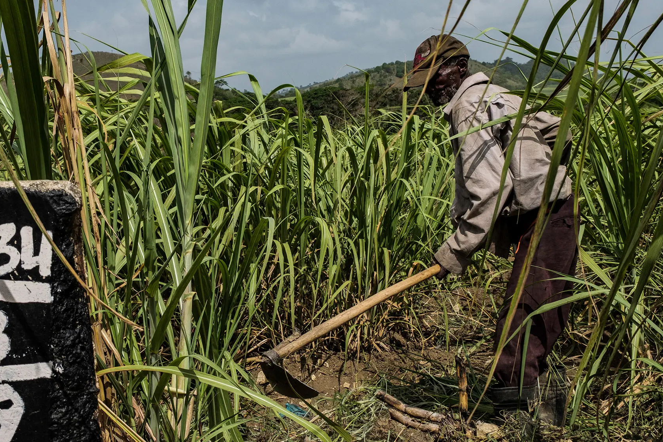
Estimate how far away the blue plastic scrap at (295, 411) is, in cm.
189.4
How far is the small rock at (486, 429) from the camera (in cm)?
187.6
